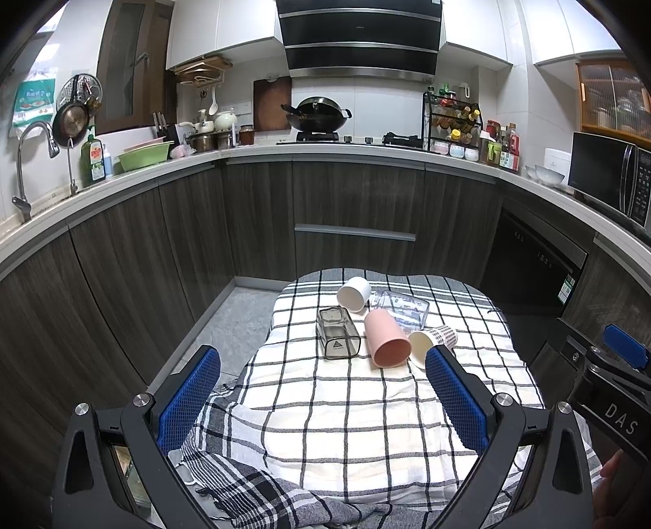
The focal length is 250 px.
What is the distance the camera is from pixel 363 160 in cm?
100.1

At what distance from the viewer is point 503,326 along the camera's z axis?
1.672 feet

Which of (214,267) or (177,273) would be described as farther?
(214,267)

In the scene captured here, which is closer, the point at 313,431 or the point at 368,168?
the point at 313,431

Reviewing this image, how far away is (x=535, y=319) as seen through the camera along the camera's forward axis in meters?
0.63

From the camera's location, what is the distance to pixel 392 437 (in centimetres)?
31.2

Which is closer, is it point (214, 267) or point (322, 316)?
point (322, 316)

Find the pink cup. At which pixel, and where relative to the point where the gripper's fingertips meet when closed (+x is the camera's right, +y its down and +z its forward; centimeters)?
[387, 338], offset (11.1, 7.3, 28.1)

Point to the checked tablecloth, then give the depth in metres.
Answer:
[346,411], 0.357 metres

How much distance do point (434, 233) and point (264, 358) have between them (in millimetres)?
987

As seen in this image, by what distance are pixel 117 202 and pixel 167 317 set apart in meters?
0.51

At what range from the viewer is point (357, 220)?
1.15 metres

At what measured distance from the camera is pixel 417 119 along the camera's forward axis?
1.29m

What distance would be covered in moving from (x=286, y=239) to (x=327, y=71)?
3.599 feet

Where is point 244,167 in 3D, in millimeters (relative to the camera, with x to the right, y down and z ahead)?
(-382, -531, 1101)

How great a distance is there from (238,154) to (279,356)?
1003mm

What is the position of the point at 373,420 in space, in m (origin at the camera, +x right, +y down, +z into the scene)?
(0.080, 0.227, 0.341)

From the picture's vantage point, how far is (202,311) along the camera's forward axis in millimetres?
1146

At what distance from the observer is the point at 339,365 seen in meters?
0.44
